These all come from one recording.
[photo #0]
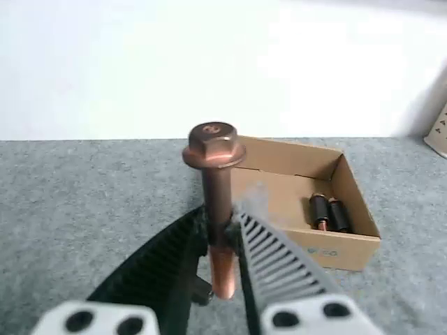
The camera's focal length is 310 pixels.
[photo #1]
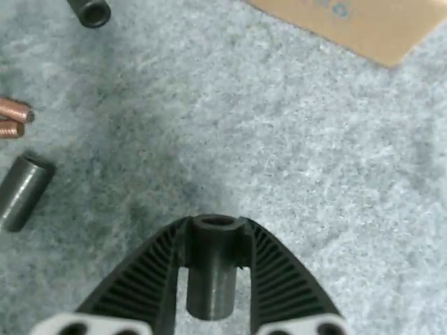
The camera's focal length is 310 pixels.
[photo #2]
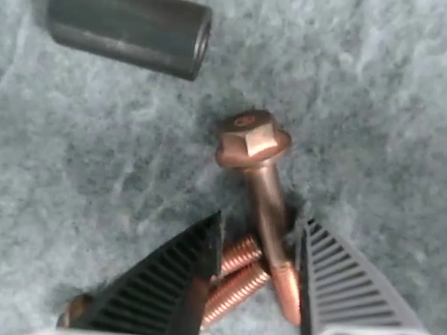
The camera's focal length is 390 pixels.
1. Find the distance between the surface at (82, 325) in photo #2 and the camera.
As far as I can tell, the surface at (82, 325) in photo #2 is 0.083 m from the camera.
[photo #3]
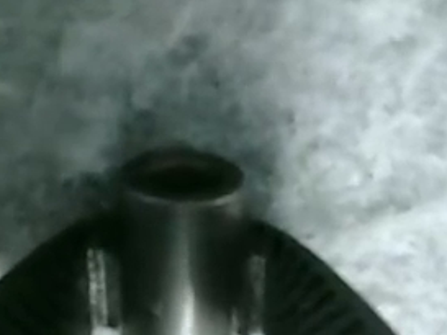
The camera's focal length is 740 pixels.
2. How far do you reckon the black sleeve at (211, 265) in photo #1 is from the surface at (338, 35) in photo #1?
Measured in 3D, the distance from the black sleeve at (211, 265) in photo #1 to the surface at (338, 35) in photo #1 is 0.133 m.
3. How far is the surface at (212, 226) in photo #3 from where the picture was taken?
The scene depth at the surface at (212, 226) in photo #3 is 0.106 m.
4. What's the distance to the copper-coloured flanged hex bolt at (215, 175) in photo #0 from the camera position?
The copper-coloured flanged hex bolt at (215, 175) in photo #0 appears at a camera distance of 0.104 m.
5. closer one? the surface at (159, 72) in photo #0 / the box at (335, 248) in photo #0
In the comparison between the surface at (159, 72) in photo #0 and the box at (335, 248) in photo #0, the closer to the camera is the box at (335, 248) in photo #0.
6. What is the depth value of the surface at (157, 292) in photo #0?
The surface at (157, 292) in photo #0 lies at roughly 0.087 m from the camera.
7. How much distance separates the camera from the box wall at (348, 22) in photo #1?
The distance from the camera to the box wall at (348, 22) in photo #1 is 0.154 m.
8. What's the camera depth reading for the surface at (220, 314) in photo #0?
The distance from the camera to the surface at (220, 314) in photo #0 is 0.267 m.
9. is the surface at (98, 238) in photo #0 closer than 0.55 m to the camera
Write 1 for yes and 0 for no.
1
